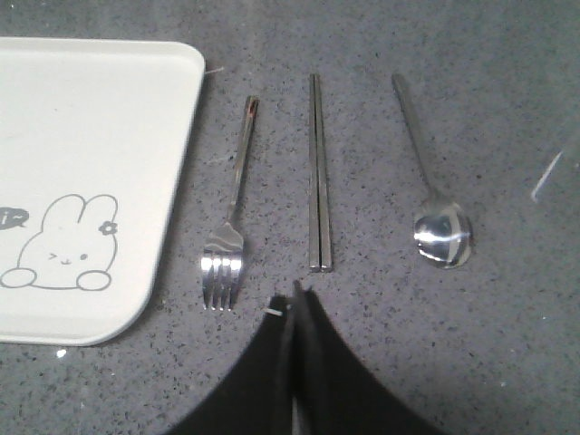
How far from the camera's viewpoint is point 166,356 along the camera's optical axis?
248mm

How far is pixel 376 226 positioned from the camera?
0.968 ft

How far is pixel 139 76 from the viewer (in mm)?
381

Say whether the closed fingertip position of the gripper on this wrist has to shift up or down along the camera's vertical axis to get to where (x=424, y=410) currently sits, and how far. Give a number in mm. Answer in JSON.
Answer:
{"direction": "down", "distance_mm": 72}

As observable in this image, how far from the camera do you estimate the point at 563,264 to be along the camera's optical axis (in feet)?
0.91

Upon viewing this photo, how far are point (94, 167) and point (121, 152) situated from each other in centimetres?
2.2

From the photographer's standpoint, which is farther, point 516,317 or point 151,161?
point 151,161

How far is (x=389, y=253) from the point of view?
0.28m

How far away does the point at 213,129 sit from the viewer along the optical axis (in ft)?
1.14

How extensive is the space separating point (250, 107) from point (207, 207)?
9.8cm

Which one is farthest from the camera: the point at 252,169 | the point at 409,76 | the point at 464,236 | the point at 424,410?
the point at 409,76

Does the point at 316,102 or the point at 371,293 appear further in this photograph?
the point at 316,102

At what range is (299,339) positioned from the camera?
0.09 metres

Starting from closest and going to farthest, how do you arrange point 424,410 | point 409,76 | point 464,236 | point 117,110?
point 424,410
point 464,236
point 117,110
point 409,76

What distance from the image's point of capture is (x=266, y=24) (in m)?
0.43

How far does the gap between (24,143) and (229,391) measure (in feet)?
1.09

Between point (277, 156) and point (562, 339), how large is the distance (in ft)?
0.69

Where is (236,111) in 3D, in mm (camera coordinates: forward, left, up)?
(359, 40, 76)

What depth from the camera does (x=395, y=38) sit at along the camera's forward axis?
16.26 inches

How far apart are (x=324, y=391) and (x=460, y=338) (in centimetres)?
20.7

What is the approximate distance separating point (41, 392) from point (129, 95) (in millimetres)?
229

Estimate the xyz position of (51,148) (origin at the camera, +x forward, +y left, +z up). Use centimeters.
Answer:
(33.5, 17.6, 4.4)

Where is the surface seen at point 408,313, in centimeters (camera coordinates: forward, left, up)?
(26.0, -7.0, -6.2)

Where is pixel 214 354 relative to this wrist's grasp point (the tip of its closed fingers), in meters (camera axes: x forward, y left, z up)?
(0.131, 0.043, -0.050)

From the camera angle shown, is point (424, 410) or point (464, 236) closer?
point (424, 410)

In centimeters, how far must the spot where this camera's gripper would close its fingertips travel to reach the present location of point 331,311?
15.0

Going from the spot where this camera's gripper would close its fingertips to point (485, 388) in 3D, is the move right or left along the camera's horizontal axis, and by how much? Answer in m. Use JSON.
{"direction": "right", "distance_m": 0.101}
